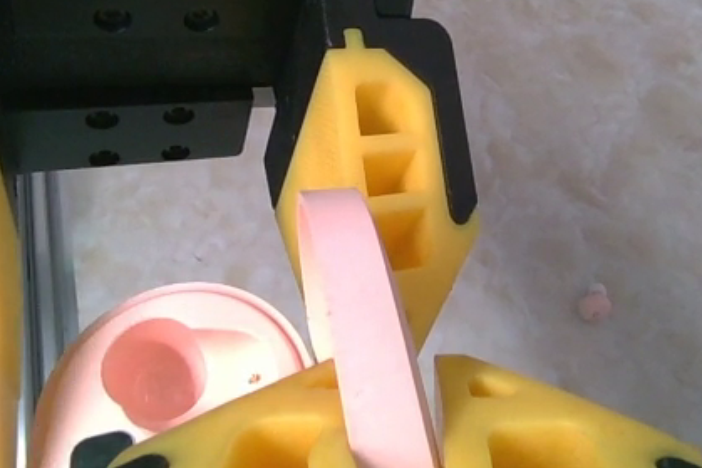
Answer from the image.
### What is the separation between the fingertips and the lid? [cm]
3 cm from the fingertips.

